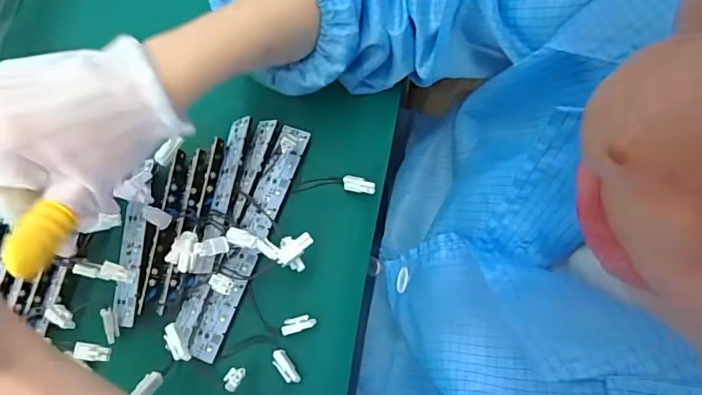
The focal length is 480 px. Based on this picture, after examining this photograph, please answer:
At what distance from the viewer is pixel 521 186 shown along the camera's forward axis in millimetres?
269

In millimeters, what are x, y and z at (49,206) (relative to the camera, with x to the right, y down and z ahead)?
(-139, 4, 214)

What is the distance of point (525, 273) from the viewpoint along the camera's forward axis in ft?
0.792

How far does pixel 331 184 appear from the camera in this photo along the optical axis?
1.297 feet

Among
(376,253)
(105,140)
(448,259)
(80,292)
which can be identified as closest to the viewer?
(105,140)

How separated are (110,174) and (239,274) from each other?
15.1 centimetres

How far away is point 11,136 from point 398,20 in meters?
0.244

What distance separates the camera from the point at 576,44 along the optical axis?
274 mm

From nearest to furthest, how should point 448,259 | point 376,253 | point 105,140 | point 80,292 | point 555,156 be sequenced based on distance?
point 105,140, point 555,156, point 448,259, point 80,292, point 376,253

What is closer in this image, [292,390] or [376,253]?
[292,390]

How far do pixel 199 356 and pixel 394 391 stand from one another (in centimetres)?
16.1

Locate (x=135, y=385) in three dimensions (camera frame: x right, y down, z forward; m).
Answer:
(-0.150, 0.131, 0.323)

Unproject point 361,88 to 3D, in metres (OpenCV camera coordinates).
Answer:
(0.007, -0.090, 0.408)

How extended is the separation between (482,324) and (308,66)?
0.210 metres

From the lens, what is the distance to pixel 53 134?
21.1cm

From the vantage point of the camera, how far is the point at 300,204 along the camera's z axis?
0.390m

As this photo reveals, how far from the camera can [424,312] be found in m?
0.309

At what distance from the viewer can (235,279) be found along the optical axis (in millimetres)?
362

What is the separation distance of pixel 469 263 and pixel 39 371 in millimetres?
236

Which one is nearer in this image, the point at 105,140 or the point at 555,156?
the point at 105,140

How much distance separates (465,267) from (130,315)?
0.792 ft

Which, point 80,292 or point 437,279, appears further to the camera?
point 80,292

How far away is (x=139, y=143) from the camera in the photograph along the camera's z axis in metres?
0.239
